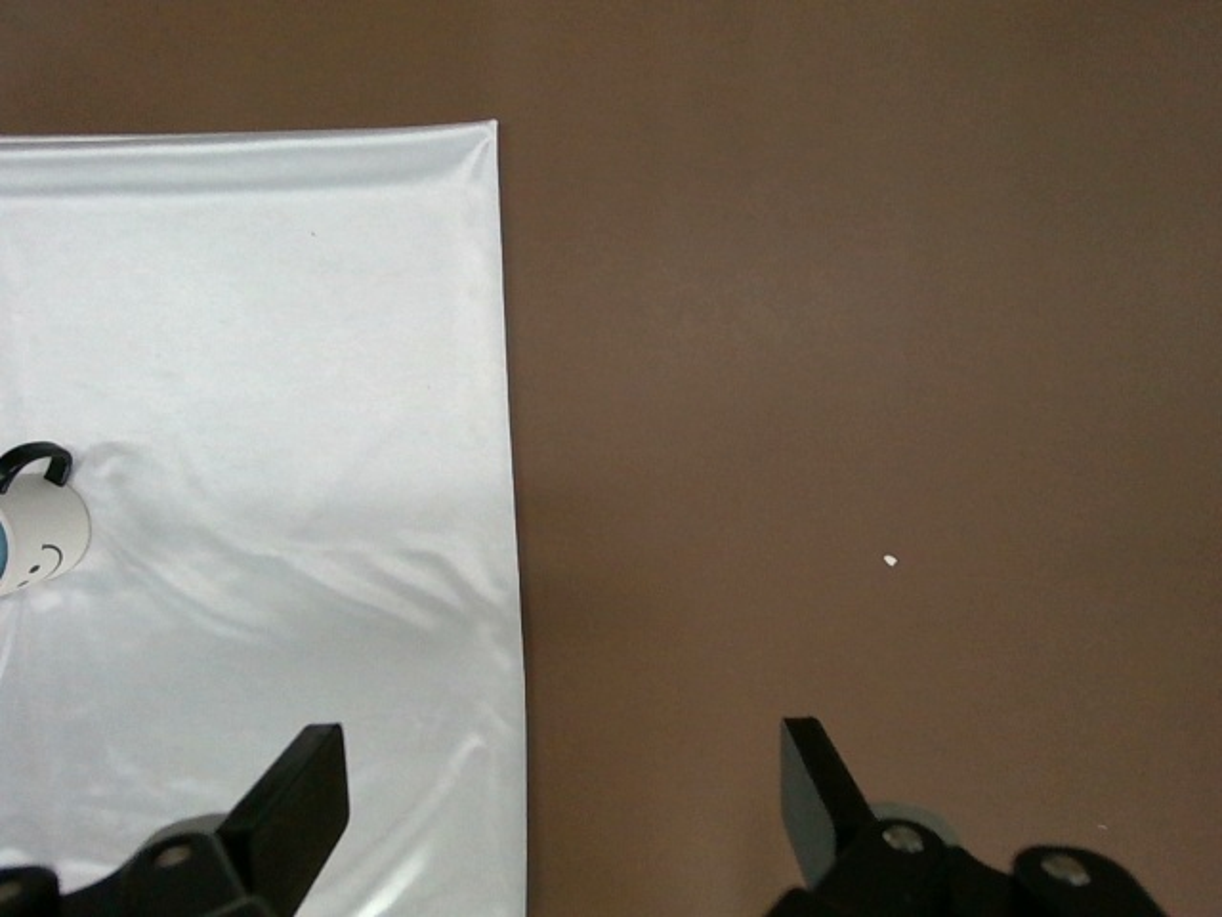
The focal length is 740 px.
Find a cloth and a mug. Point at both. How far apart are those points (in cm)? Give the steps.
Cloth: at (252, 325), depth ≈ 58.3 cm
Mug: at (44, 516), depth ≈ 55.8 cm
Difference across the image ≈ 21.0 cm
Depth difference = 58.3 - 55.8 = 2.5 cm
Distance = sqrt(difference across the image^2 + depth difference^2) = sqrt(21.0^2 + 2.5^2) = 21.1 cm
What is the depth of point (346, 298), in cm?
58.1
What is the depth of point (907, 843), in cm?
10.2
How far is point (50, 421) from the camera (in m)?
0.591
